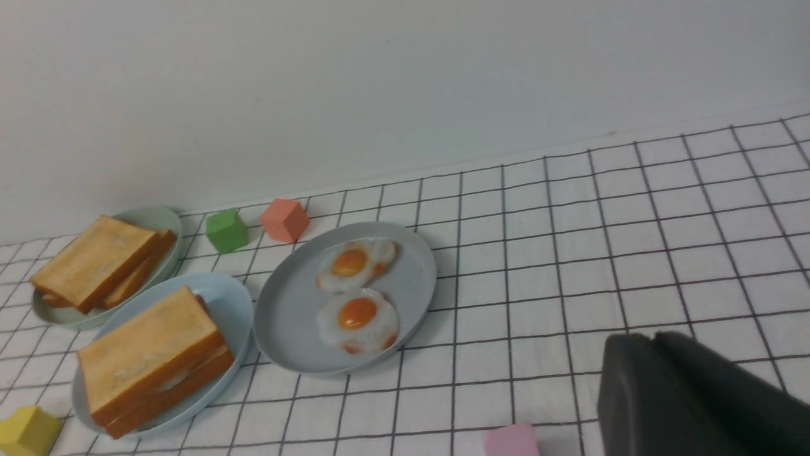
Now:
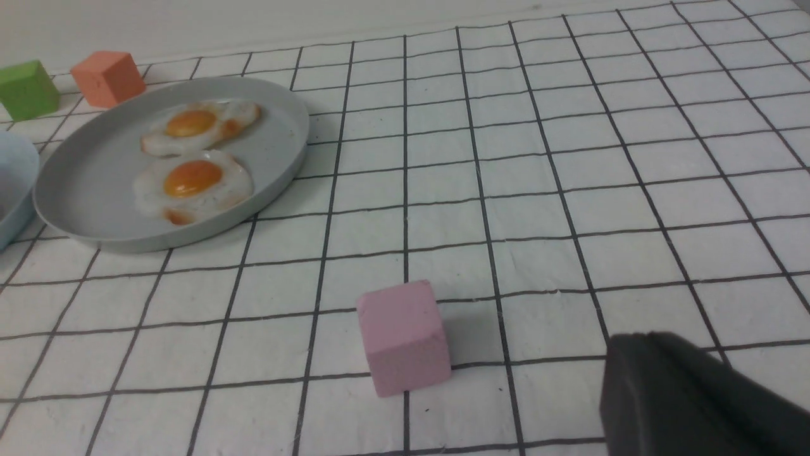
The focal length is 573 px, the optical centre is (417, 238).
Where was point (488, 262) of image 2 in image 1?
[572, 392]
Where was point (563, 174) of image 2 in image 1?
[629, 311]
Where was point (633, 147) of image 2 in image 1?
[686, 286]
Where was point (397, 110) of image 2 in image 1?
[499, 244]
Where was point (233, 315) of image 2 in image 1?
[397, 430]
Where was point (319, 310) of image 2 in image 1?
[454, 429]
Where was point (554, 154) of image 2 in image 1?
[622, 292]
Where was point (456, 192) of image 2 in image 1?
[547, 327]
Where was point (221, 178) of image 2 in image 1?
[376, 313]
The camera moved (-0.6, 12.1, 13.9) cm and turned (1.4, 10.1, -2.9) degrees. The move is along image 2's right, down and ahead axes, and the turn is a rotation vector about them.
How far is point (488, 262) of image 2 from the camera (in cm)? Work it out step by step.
Match in image 1: (572, 392)
Lens distortion: small
Corrected for the turn = (572, 392) rotated by (-1.4, -10.1, 2.9) degrees = (460, 407)
Parallax in y = 407 - 262 = 145 px
Pixels from centre = 407 - 238 = 169 px
Depth = (focal length * move down - pixels from centre * move ahead) / parallax = (573 * 12.1 - 169 * 13.9) / 145 = (6933.3 - 2349.1) / 145 = 4584.2 / 145 = 31.6 cm
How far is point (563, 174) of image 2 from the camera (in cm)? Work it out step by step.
Match in image 1: (629, 311)
Lens distortion: small
Corrected for the turn = (629, 311) rotated by (-1.4, -10.1, 2.9) degrees = (517, 329)
Parallax in y = 329 - 174 = 155 px
Pixels from centre = 329 - 238 = 91 px
Depth = (focal length * move down - pixels from centre * move ahead) / parallax = (573 * 12.1 - 91 * 13.9) / 155 = (6933.3 - 1264.9) / 155 = 5668.4 / 155 = 36.6 cm
